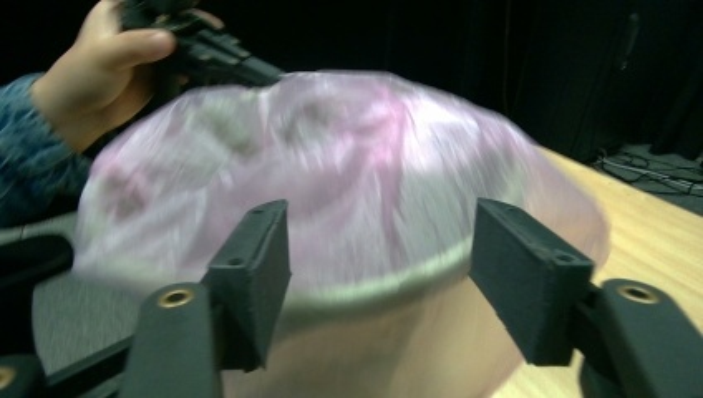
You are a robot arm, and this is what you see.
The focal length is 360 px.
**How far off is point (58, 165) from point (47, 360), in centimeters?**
roughly 104 centimeters

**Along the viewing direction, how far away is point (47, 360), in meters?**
Close to 1.01 meters.

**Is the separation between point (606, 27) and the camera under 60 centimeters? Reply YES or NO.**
NO

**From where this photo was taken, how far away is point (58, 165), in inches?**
Approximately 13 inches.

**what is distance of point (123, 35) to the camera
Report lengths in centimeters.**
28 centimeters or so.

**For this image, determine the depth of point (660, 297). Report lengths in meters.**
Estimated at 0.06 meters.

